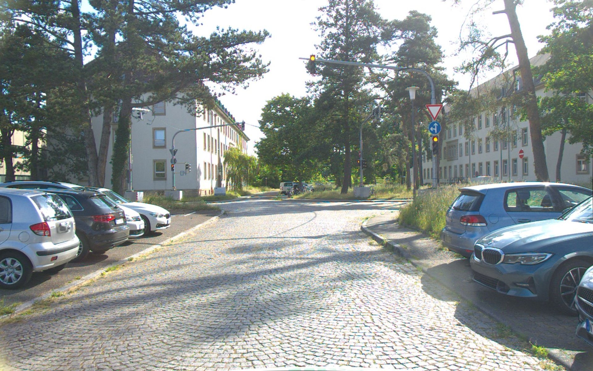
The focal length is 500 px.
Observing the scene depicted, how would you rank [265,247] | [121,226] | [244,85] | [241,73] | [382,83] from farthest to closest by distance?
1. [382,83]
2. [244,85]
3. [241,73]
4. [265,247]
5. [121,226]

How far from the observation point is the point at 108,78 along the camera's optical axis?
26179 millimetres

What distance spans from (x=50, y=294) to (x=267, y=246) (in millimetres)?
5809

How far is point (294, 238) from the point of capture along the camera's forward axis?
47.0 feet

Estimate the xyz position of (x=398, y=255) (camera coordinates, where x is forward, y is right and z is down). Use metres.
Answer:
(11.13, 2.17, 1.55)

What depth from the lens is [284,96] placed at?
66.8m

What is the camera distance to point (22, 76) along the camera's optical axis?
22921mm

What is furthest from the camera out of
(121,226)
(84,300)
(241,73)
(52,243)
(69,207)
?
(241,73)

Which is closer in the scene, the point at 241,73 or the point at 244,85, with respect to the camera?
the point at 241,73

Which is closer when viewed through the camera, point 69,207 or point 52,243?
point 52,243

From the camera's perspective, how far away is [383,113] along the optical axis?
43.7 metres

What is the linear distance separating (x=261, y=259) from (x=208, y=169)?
54.7 meters

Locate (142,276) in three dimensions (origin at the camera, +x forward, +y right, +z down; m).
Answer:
(8.91, -2.84, 1.60)

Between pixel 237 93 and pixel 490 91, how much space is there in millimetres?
13625

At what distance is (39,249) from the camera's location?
7729 mm

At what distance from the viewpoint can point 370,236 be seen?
14.9 meters

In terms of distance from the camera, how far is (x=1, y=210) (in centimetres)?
777

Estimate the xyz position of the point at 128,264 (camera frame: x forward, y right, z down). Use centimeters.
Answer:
(1079, -375, 169)

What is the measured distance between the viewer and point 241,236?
49.8 ft

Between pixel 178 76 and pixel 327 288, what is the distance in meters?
20.9

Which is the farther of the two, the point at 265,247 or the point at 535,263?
the point at 265,247

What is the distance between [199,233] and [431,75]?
112ft

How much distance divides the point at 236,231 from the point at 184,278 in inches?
330
